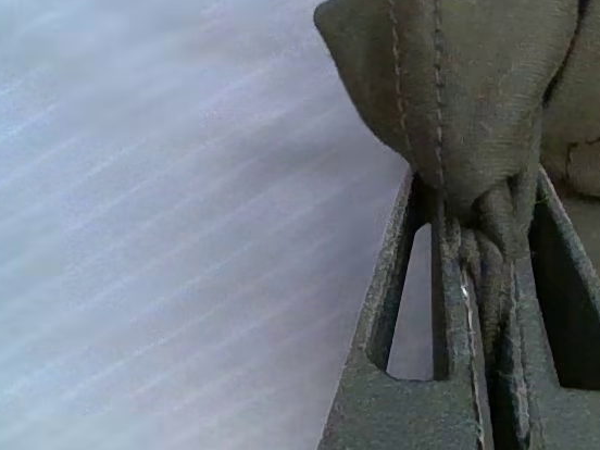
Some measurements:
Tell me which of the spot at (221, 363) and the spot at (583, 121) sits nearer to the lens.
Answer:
spot at (583, 121)
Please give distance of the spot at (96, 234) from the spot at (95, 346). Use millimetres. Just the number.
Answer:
26
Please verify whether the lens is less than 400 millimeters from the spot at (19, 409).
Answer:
Yep
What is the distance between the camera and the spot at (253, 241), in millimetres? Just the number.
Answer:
175
